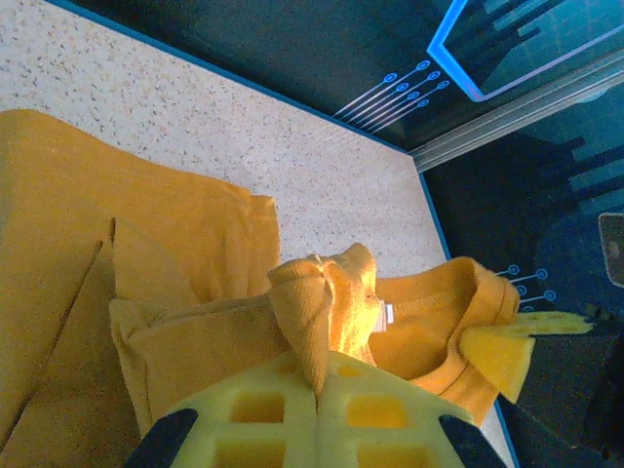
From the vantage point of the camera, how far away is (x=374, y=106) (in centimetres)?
54.2

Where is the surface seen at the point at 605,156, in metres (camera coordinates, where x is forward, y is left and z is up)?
(0.581, -0.455, 0.119)

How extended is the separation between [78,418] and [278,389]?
0.528 ft

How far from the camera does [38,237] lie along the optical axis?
0.192m

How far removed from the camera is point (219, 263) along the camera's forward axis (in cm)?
27.0

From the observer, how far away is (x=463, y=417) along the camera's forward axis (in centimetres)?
6.2

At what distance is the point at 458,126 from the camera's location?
679 millimetres

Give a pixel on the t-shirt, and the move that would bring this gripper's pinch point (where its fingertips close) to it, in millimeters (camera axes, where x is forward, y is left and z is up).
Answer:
[146,224], offset (147, 106, 40)

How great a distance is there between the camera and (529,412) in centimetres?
18.6

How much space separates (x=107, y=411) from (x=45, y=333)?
4.9 cm

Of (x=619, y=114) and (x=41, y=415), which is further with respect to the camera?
(x=619, y=114)

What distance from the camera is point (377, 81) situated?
482 mm

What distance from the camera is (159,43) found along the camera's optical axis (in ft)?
1.051

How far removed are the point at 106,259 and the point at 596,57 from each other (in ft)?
2.312

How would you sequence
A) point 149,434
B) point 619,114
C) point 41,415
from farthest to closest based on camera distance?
point 619,114 → point 41,415 → point 149,434

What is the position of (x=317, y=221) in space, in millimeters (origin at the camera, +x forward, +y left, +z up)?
(403, -6, 12)

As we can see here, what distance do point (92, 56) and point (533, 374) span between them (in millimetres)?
333

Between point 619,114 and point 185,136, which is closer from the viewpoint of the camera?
point 185,136
